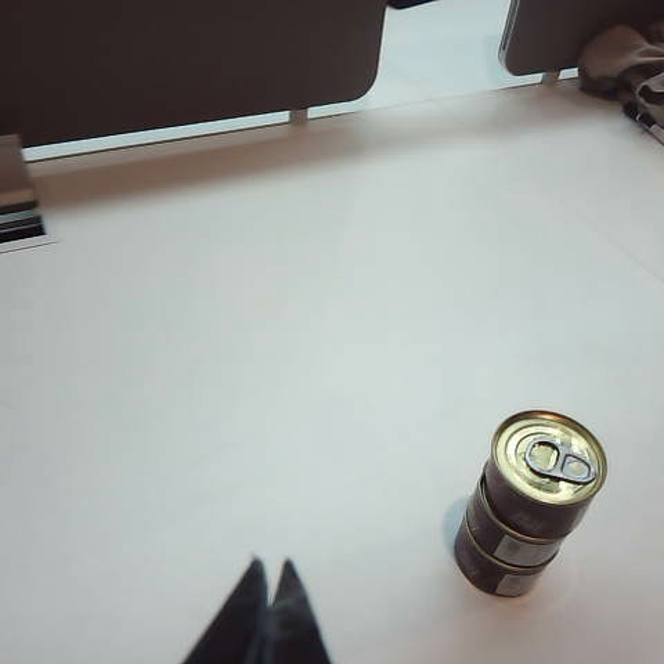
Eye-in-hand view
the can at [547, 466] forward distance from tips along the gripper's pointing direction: 0.173 metres.
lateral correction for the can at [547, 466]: Right.
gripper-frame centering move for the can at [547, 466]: 0.112 metres right / 0.126 metres down.
